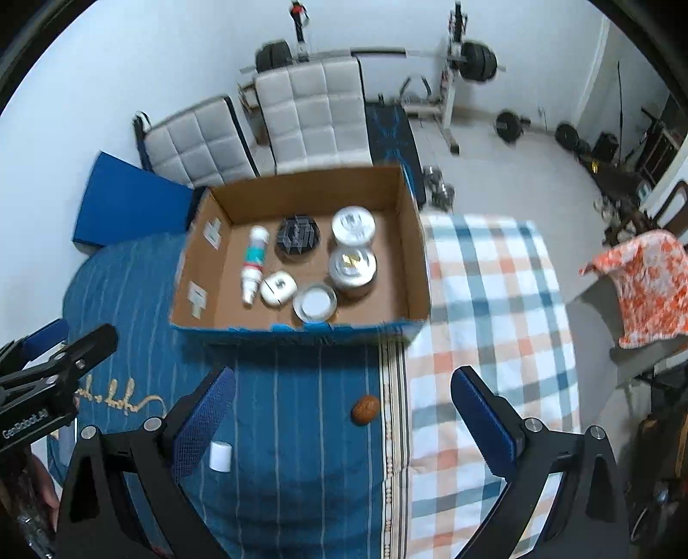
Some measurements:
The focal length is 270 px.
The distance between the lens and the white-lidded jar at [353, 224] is 16.2in.
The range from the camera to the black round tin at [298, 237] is 16.9in.
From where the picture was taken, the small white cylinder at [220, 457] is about 11.9in away.
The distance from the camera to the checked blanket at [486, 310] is 14.8in.
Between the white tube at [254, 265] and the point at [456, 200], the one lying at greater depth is the point at [456, 200].
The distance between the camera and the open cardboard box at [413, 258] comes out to 14.0in.
